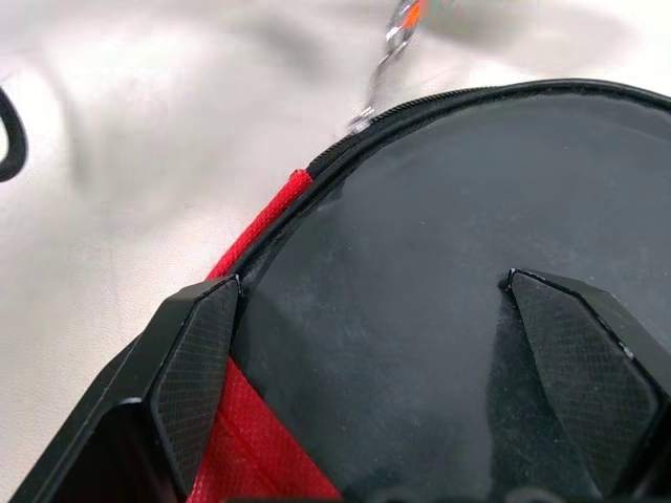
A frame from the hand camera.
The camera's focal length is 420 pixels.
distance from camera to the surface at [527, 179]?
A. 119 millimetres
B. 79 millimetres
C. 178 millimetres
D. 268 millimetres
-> A
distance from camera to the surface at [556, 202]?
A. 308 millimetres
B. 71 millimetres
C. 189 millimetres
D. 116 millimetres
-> D
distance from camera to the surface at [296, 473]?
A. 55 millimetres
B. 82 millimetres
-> B
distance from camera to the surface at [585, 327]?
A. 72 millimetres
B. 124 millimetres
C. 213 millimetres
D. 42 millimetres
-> A
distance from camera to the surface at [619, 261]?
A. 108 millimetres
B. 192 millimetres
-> A
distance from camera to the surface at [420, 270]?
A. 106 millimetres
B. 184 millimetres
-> A
